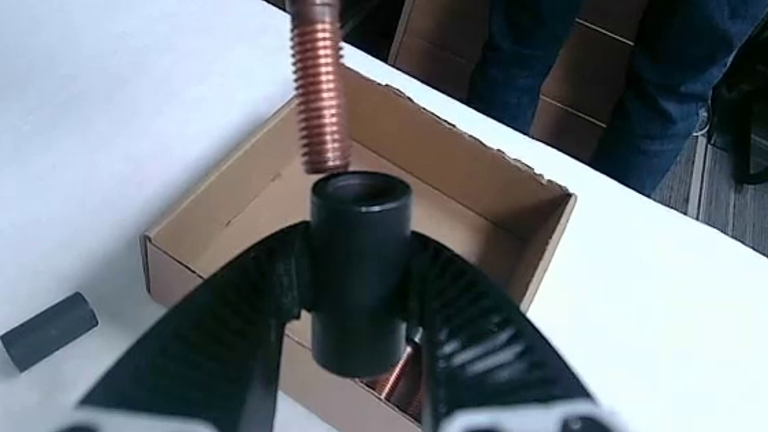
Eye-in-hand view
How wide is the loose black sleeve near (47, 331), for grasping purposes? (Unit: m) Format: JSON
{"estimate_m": 0.017}
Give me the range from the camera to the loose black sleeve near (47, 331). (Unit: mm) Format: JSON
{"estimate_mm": 261}
